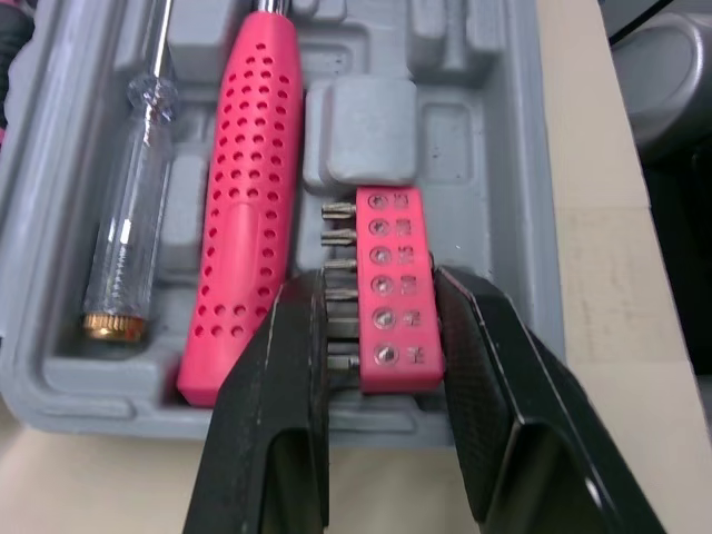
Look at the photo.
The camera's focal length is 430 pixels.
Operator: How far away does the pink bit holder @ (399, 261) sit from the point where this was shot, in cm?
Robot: 9.7 centimetres.
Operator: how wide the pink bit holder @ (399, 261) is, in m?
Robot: 0.016 metres.
